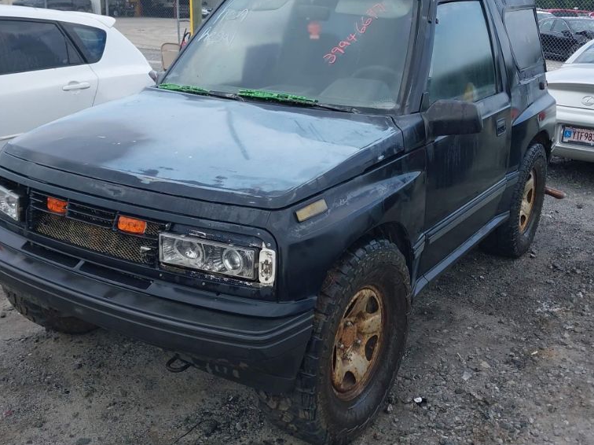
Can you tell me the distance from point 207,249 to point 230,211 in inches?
6.5

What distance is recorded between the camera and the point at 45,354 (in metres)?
3.46

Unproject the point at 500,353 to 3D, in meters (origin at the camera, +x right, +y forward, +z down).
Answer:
(1.15, 3.65, 0.74)

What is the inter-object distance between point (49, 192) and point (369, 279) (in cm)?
134

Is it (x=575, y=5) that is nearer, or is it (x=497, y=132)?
(x=497, y=132)

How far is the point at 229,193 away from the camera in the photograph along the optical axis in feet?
7.47

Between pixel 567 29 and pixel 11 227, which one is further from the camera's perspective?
pixel 567 29

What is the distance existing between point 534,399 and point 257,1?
8.73ft

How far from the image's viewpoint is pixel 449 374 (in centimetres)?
341

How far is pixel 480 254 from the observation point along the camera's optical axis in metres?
5.05

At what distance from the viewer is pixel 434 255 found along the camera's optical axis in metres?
3.36

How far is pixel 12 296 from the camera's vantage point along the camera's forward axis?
3.19m

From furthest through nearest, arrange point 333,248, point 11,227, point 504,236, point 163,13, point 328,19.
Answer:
point 163,13, point 504,236, point 328,19, point 11,227, point 333,248

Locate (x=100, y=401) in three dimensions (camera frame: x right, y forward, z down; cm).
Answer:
(-94, 310, 85)

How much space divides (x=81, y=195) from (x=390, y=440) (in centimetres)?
170

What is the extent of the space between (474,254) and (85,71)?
3.77m

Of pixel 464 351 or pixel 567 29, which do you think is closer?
pixel 464 351

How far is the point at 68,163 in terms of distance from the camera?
8.47 feet

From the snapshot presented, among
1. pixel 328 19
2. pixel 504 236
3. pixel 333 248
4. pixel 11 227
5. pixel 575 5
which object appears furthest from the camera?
pixel 575 5

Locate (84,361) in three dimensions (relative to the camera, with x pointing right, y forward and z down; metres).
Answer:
(-1.11, 3.41, 0.73)

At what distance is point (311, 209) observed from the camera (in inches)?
91.5

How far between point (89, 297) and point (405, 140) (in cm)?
150

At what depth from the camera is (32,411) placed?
3.00m
